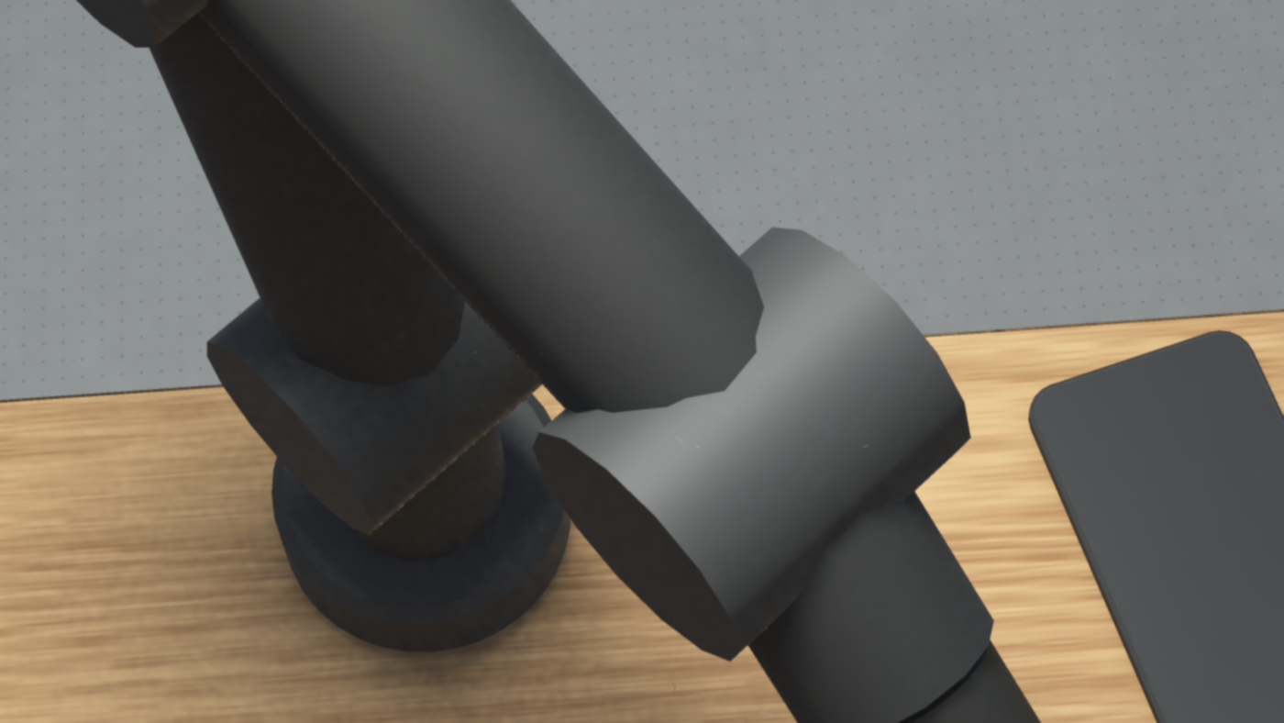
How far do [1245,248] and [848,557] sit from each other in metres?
1.204

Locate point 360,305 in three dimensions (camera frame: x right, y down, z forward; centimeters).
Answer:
(-7.4, -1.5, 83.8)

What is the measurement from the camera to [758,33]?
6.454ft

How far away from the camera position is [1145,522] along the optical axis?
101.7 centimetres

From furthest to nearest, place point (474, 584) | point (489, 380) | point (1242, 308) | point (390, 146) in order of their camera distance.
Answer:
point (1242, 308), point (474, 584), point (489, 380), point (390, 146)

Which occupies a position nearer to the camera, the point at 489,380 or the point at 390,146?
the point at 390,146

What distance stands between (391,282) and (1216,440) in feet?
1.051

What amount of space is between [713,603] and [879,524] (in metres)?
0.046

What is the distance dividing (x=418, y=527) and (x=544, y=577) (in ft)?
0.196

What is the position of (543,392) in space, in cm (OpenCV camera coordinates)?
(-3.2, 1.0, 104.9)

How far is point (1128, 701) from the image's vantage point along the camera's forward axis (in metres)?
1.002

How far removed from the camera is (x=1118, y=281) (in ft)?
6.215

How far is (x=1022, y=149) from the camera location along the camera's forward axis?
6.336 ft

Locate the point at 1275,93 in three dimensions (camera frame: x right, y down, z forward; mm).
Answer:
(387, -164, 1943)

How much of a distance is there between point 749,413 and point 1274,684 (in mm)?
330

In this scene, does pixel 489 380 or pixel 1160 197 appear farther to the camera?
pixel 1160 197

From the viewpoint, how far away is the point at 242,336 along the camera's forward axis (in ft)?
2.892

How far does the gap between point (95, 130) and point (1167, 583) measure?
1.086 meters

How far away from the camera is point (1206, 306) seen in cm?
188.6

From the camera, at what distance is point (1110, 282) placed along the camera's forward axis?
1.894 m

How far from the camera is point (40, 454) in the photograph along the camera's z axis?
1043 mm

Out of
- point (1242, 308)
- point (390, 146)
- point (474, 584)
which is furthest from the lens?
point (1242, 308)

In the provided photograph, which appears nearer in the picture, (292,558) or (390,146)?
(390,146)
